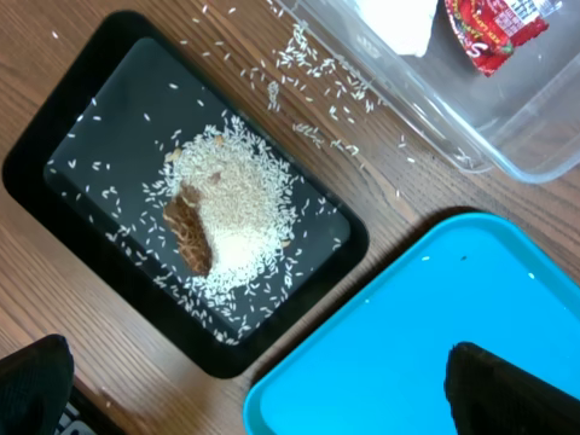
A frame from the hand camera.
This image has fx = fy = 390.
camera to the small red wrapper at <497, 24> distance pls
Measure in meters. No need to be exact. 0.28 m
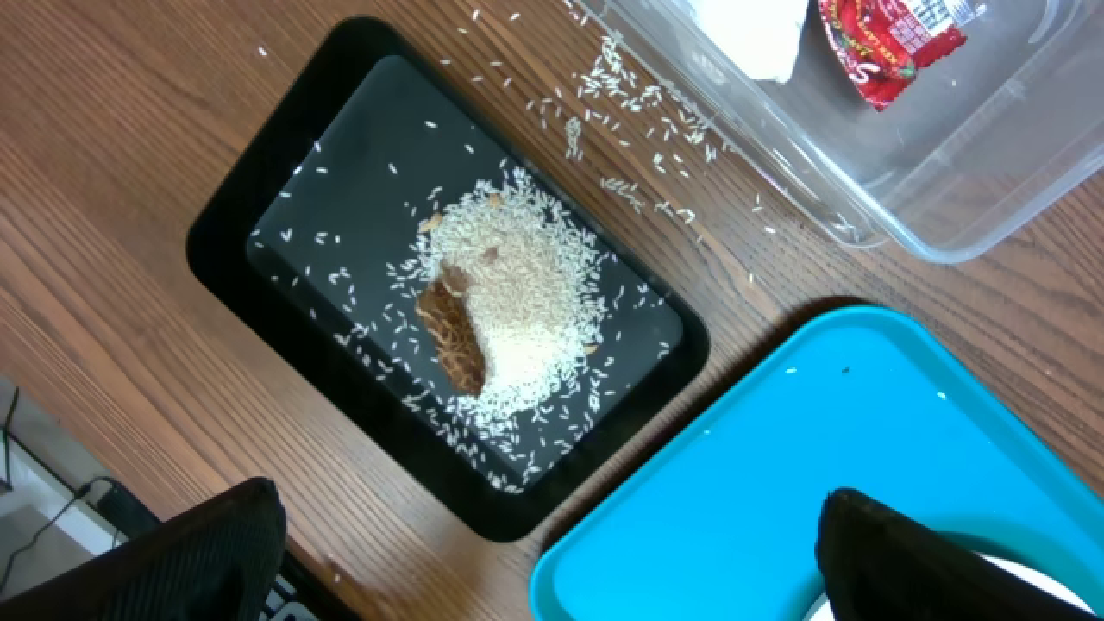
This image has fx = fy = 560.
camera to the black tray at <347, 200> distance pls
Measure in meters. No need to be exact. 0.35 m
